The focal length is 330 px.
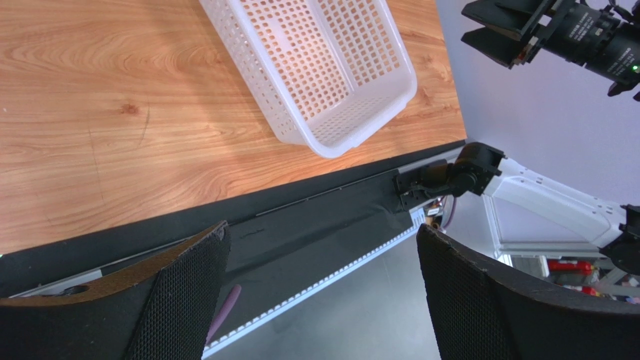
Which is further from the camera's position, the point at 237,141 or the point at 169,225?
the point at 237,141

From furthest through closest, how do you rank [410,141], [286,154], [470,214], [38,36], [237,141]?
[470,214]
[410,141]
[286,154]
[237,141]
[38,36]

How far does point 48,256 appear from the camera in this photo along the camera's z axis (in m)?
0.28

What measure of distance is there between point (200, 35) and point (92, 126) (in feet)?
0.55

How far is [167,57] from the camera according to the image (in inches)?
14.58

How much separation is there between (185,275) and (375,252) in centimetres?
48.0

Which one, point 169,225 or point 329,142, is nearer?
point 169,225

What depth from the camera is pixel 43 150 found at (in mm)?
290

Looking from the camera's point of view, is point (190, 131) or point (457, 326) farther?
point (190, 131)

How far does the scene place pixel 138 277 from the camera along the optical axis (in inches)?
3.17

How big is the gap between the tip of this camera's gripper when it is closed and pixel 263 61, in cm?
23.9

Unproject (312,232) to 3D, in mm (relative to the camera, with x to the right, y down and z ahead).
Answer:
(-17, 72, 473)

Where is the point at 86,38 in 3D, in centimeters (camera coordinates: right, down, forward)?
(-23.9, -14.5, 32.1)

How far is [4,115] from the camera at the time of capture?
276 mm

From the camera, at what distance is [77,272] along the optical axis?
0.970 feet

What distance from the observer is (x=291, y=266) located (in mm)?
440

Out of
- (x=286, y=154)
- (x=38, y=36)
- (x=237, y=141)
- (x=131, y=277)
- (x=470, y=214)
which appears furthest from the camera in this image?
(x=470, y=214)

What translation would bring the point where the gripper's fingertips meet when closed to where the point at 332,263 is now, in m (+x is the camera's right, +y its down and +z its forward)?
(0.013, 0.102, 0.340)

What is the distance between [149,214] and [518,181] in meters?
0.54

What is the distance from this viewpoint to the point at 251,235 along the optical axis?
410 millimetres

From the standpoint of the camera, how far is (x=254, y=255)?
40.8 cm

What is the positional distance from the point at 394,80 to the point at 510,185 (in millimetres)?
256

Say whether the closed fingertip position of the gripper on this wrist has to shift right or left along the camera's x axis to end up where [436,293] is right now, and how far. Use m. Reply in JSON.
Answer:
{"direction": "right", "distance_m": 0.042}

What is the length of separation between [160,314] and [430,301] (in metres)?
0.10

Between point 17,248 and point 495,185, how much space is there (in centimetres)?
61.0

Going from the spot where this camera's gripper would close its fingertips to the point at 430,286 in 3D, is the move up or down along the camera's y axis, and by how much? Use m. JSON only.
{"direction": "down", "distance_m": 0.022}

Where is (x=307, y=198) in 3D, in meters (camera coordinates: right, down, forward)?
(-0.025, 0.022, 0.477)
